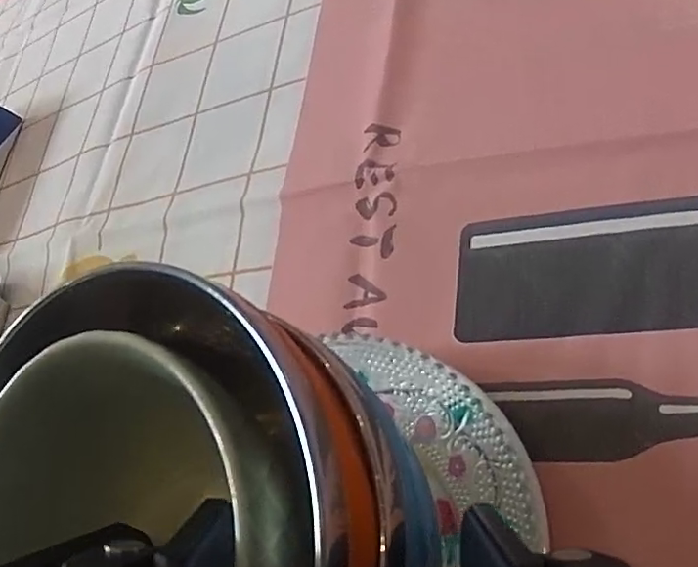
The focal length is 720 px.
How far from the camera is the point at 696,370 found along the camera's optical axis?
0.643ft

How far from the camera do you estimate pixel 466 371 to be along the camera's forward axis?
9.30 inches

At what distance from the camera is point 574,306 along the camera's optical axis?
8.83 inches

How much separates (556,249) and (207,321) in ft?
0.452

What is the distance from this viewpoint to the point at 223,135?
1.154ft

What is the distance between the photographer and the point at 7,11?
632 mm

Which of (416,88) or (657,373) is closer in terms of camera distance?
(657,373)

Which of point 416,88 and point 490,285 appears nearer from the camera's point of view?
point 490,285

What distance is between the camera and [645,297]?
8.38 inches

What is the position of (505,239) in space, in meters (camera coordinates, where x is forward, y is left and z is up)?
(0.247, -0.053, 0.016)

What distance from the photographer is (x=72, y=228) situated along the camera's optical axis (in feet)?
1.281

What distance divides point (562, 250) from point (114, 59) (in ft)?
1.113

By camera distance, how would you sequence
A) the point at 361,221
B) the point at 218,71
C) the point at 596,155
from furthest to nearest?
1. the point at 218,71
2. the point at 361,221
3. the point at 596,155

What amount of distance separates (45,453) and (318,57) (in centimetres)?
23.9

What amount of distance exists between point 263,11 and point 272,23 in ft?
0.050

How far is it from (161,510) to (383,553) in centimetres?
6.5

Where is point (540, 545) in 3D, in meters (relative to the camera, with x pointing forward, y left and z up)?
(0.184, -0.052, -0.070)

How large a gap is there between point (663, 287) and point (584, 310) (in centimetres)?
2.6

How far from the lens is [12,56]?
566 mm

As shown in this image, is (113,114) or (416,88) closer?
(416,88)

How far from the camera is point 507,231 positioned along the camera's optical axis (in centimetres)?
24.7

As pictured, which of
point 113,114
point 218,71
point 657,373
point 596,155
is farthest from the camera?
point 113,114

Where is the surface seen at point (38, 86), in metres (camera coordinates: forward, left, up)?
(0.507, 0.233, 0.152)
